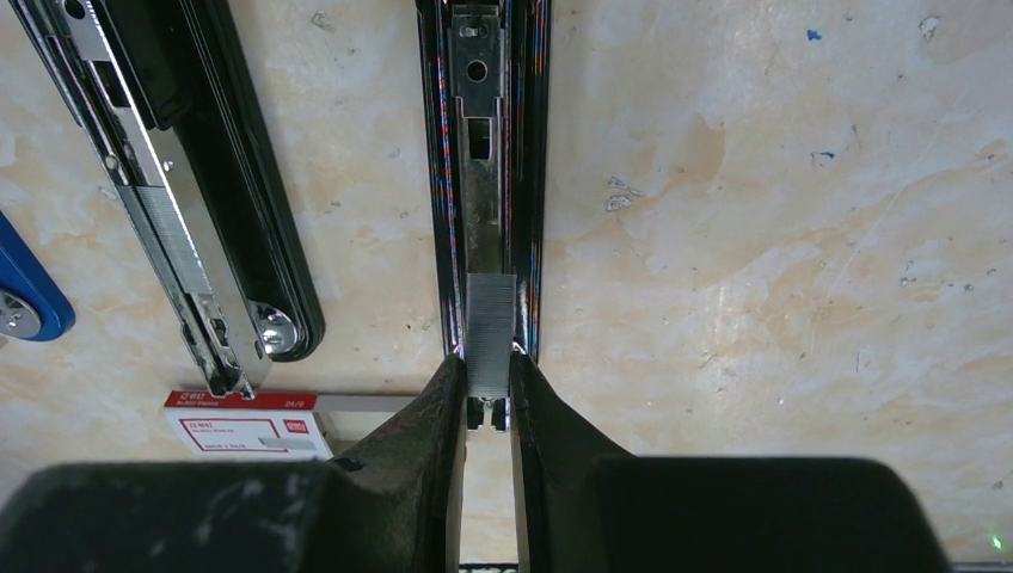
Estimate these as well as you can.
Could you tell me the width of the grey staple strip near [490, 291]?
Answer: 1.2 cm or so.
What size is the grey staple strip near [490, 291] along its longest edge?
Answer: Roughly 3.3 cm.
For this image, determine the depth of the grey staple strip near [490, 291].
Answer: 13.0 cm from the camera.
